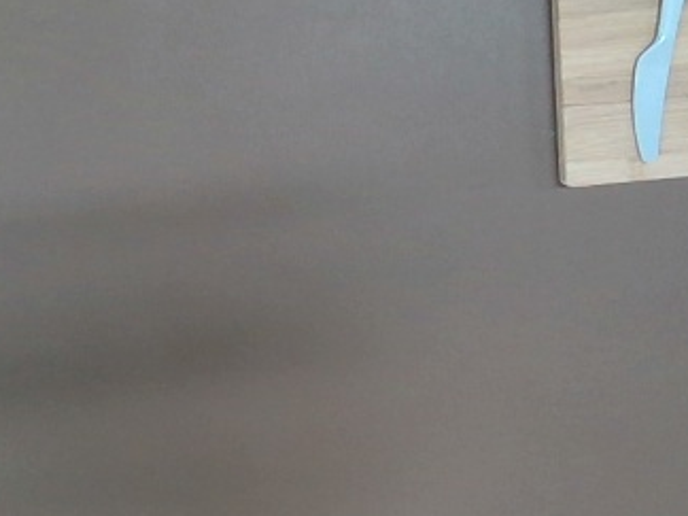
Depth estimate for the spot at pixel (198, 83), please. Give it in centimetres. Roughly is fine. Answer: 57 centimetres
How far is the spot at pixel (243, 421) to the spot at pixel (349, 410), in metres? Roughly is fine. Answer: 0.08 metres
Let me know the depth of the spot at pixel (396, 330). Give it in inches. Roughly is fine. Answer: 24 inches
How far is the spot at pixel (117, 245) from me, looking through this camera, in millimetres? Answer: 590 millimetres
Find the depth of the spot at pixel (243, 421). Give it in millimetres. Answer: 618 millimetres
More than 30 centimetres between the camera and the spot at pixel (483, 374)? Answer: Yes
